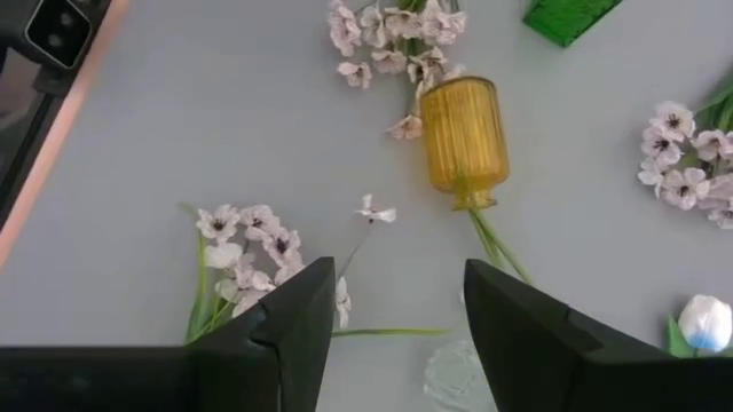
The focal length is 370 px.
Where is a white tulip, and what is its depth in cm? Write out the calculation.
Position in the image: (706, 318)
Edge pixels: (698, 348), (714, 298)
Span in pixels = √((714 - 698)² + (348 - 298)²) = 52 px
Actual span ≈ 4.5 cm
Distance from the camera = focal length · actual span / span in pixels = 370 · 4.5 / 52 = 32.0 cm
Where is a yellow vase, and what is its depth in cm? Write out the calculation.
Position in the image: (459, 107)
Edge pixels: (455, 79), (474, 206)
Span in pixels = √((474 - 455)² + (206 - 79)²) = 128 px
Actual span ≈ 9.5 cm
Distance from the camera = focal length · actual span / span in pixels = 370 · 9.5 / 128 = 27.5 cm
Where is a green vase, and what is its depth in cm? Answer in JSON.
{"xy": [561, 17], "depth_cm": 32.5}
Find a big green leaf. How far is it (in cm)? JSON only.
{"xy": [678, 343], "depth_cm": 31.2}
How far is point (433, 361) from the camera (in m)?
0.290
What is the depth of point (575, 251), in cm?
32.3
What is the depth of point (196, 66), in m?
0.300
